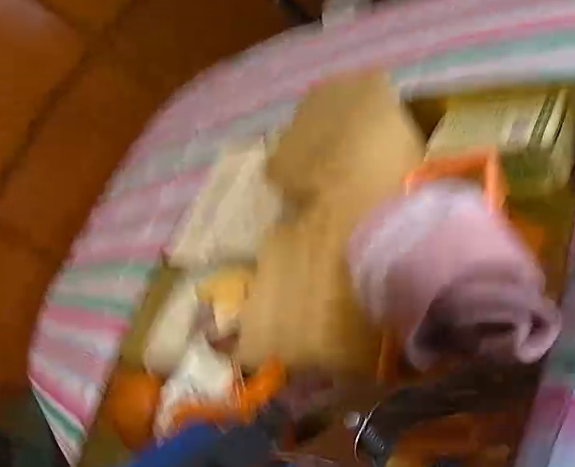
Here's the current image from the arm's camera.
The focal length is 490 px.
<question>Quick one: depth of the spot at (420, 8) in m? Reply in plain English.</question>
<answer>The depth is 0.425 metres.</answer>
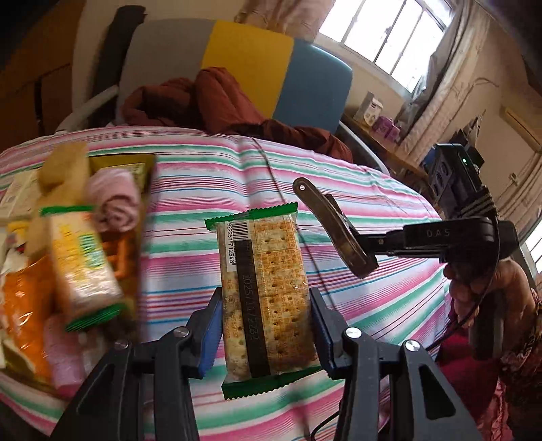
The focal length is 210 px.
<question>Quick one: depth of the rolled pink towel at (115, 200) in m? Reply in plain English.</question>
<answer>The depth is 0.142 metres.</answer>
